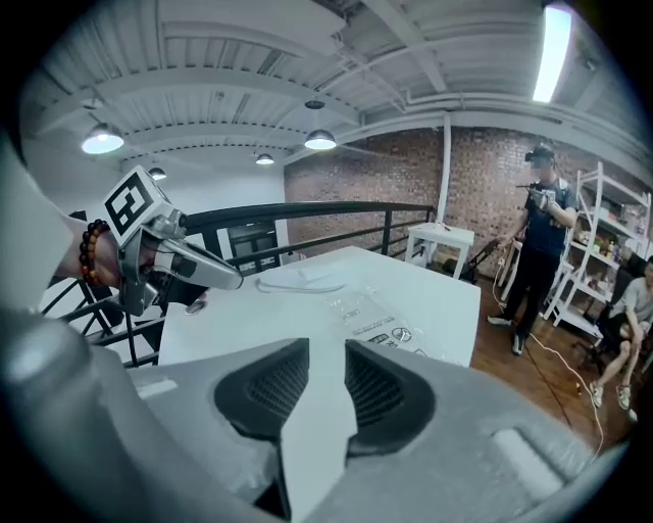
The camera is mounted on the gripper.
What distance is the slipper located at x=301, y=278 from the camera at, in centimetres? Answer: Around 49 cm.
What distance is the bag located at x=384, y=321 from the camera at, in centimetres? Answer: Around 32 cm.
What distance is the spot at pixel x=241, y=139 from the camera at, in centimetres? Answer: Around 351 cm.
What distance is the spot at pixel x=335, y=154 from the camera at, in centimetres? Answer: Around 363 cm.
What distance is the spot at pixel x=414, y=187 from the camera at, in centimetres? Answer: Around 251 cm.
